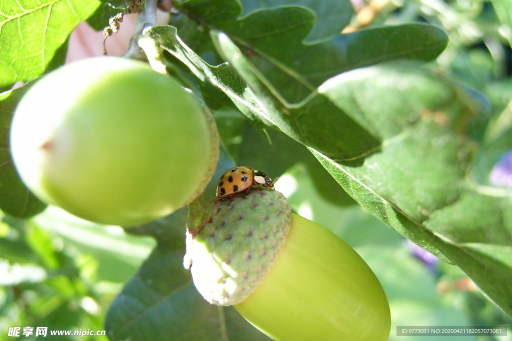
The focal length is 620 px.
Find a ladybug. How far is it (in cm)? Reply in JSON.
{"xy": [241, 181], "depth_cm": 7.7}
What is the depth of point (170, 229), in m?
0.10
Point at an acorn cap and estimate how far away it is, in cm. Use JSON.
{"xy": [235, 241], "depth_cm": 7.3}
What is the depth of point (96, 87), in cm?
5.9
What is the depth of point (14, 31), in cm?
8.1
